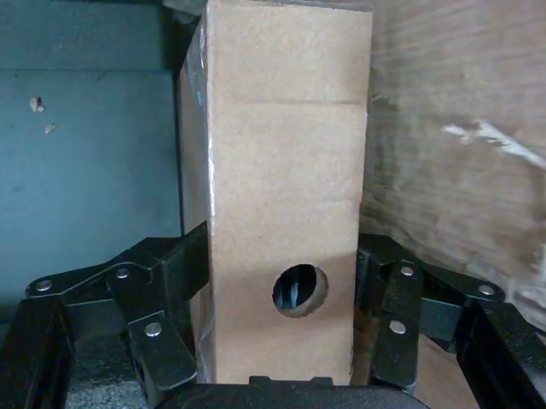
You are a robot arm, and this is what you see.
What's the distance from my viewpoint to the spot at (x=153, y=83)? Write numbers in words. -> two hundred forty-nine millimetres
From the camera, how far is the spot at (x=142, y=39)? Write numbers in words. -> two hundred thirty-eight millimetres
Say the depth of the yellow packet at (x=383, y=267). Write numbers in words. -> not in view
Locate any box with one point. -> (x=283, y=170)
